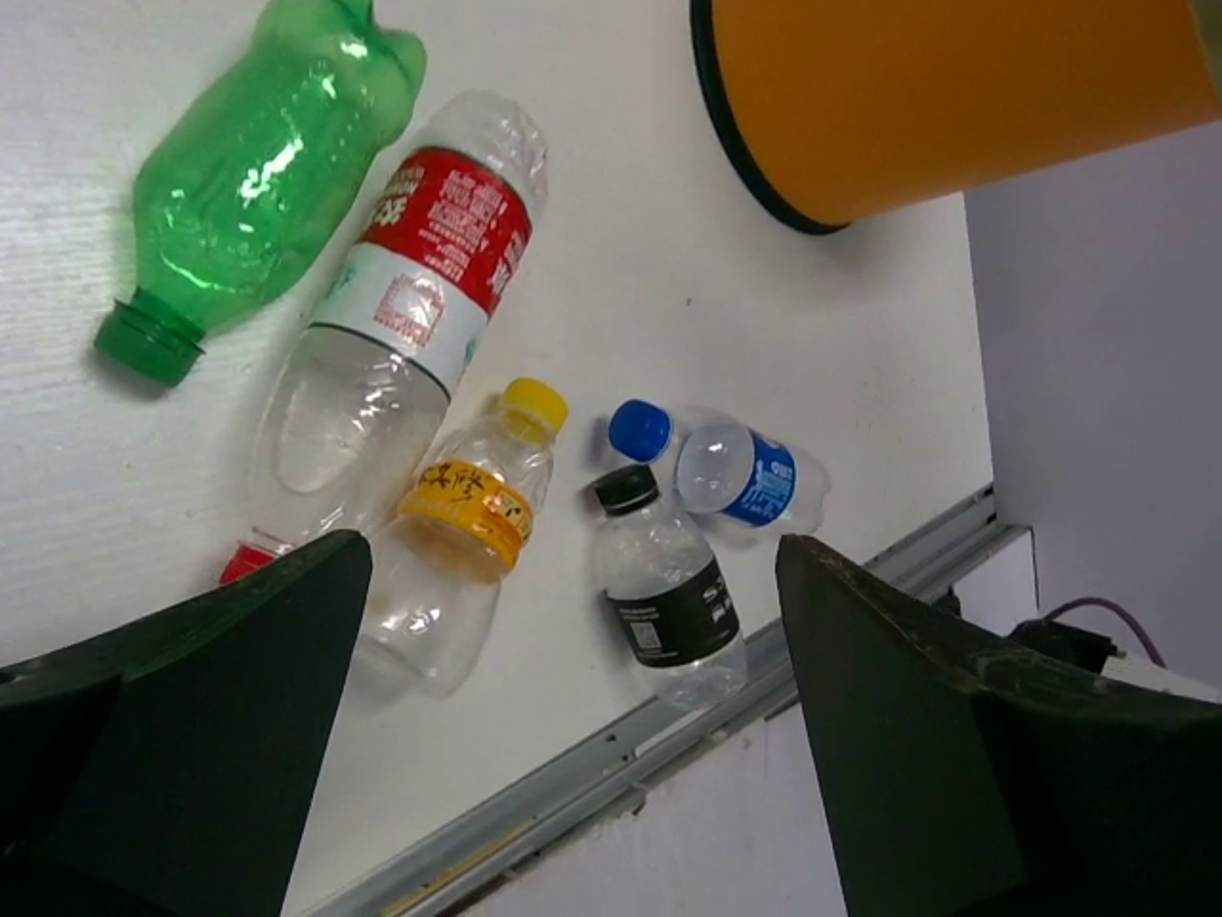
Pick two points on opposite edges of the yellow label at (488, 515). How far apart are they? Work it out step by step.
True size ≈ 5.2 cm
Edge pixels: (419, 480), (530, 536)
Size in pixels = √((530 - 419)² + (536 - 480)²) = 124 px
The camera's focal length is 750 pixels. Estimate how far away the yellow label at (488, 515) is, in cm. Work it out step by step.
Distance = focal length × true size / size in pixels = 750 × 5.2 / 124 = 31.5 cm
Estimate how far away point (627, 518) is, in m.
0.399
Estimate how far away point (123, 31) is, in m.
0.269
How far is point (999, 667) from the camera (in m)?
0.081
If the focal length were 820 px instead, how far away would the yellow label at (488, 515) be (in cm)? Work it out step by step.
Distance = focal length × true size / size in pixels = 820 × 5.2 / 124 = 34.4 cm
